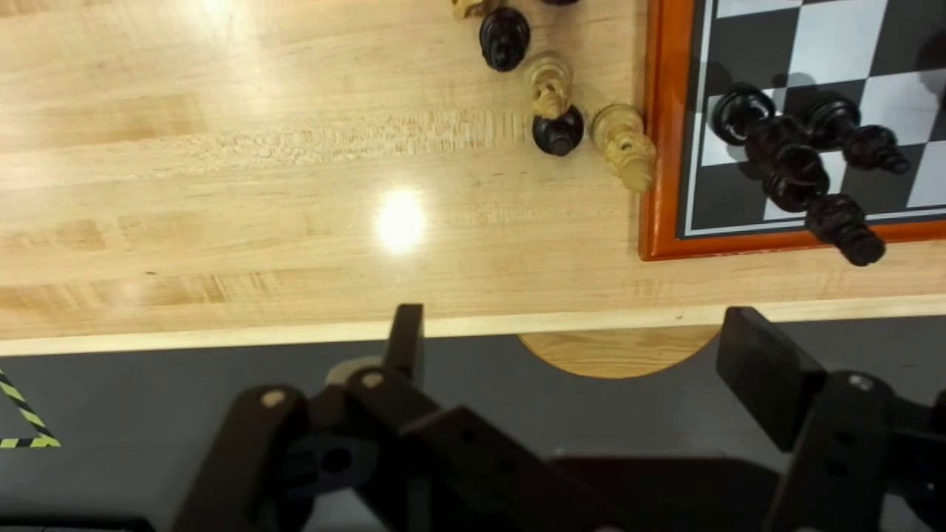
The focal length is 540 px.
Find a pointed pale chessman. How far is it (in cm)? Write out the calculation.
Pixel: (622, 142)
Edges: (606, 159), (648, 138)
Apparent size = √((648 − 606)² + (159 − 138)²) = 47 px
Actual size ≈ 2.4 cm
Depth = focal length × actual size ÷ apparent size = 540 × 2.4 ÷ 47 = 27.6 cm
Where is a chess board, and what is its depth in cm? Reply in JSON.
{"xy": [859, 49], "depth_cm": 27.7}
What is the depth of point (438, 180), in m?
0.353
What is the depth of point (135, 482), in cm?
223.3
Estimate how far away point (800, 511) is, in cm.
7.2
